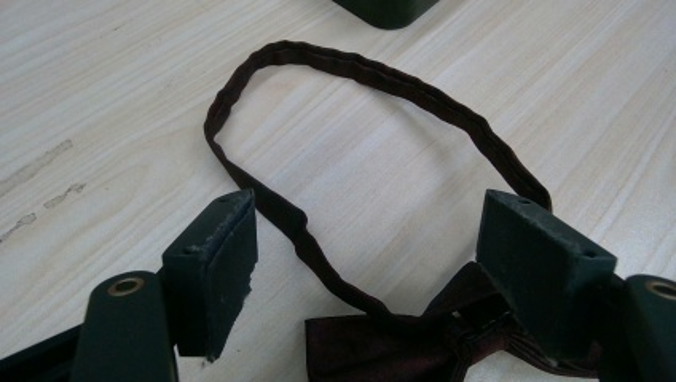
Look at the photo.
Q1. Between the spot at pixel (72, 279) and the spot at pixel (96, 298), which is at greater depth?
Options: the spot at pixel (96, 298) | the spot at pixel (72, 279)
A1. the spot at pixel (72, 279)

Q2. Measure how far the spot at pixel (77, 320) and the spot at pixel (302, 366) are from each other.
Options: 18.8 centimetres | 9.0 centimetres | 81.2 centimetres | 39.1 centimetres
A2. 9.0 centimetres

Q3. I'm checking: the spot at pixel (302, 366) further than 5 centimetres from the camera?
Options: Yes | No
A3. Yes

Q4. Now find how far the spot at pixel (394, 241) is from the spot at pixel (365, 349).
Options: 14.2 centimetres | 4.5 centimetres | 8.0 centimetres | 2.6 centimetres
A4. 4.5 centimetres

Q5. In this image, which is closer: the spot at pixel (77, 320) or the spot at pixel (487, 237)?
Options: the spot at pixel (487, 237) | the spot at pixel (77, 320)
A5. the spot at pixel (487, 237)

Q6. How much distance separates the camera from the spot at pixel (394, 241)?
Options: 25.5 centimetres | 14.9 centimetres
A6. 14.9 centimetres

